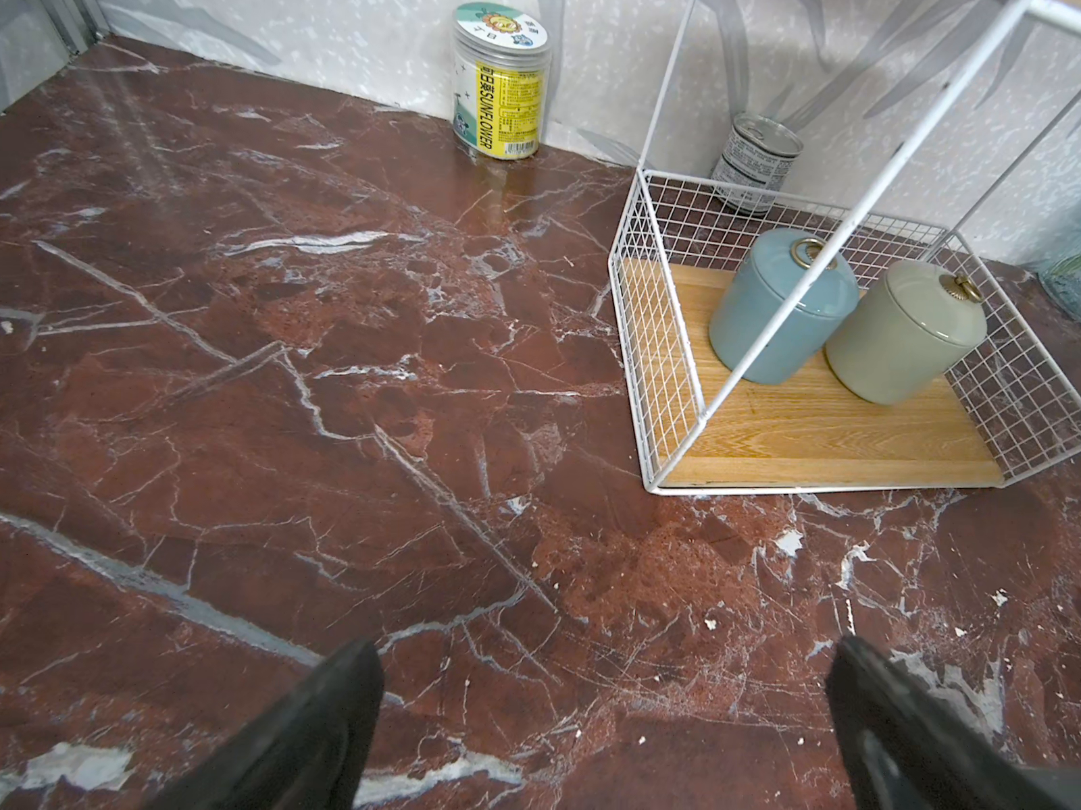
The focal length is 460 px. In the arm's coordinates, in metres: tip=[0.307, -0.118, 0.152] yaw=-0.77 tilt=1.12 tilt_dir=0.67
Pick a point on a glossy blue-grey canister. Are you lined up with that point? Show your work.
Glossy blue-grey canister: at (785, 248)
Where the gripper would land, going straight down: (523, 712)
Offset right in the image ≈ 0.137 m
Offset up in the image ≈ 0.240 m
Image right, in the arm's axes = (cos(yaw), sin(yaw)) = (cos(-0.77), sin(-0.77)) = (0.718, -0.696)
Image up, in the arm's axes = (-sin(yaw), cos(yaw)) = (0.696, 0.718)
Move = offset right · image right + offset up · image up = 0.137 · (0.718, -0.696) + 0.240 · (0.696, 0.718) = (0.265, 0.077) m
Goal = tip + move = (0.307, -0.118) + (0.265, 0.077) = (0.572, -0.041) m
Distance to move = √(0.265² + 0.077²) = 0.276 m
Lined up (within 0.02 m)? 0.276 ≥ 0.02, so no
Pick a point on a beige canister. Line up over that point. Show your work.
Beige canister: at (915, 325)
Where the gripper would land, going straight down: (523, 712)
Offset right in the image ≈ 0.224 m
Offset up in the image ≈ 0.197 m
Image right, in the arm's axes = (cos(yaw), sin(yaw)) = (cos(-0.77), sin(-0.77)) = (0.718, -0.696)
Image up, in the arm's axes = (-sin(yaw), cos(yaw)) = (0.696, 0.718)
Move = offset right · image right + offset up · image up = 0.224 · (0.718, -0.696) + 0.197 · (0.696, 0.718) = (0.298, -0.014) m
Goal = tip + move = (0.307, -0.118) + (0.298, -0.014) = (0.605, -0.132) m
Distance to move = √(0.298² + (-0.014)²) = 0.298 m
Lined up before the move (within 0.02 m)? 0.298 ≥ 0.02, so no
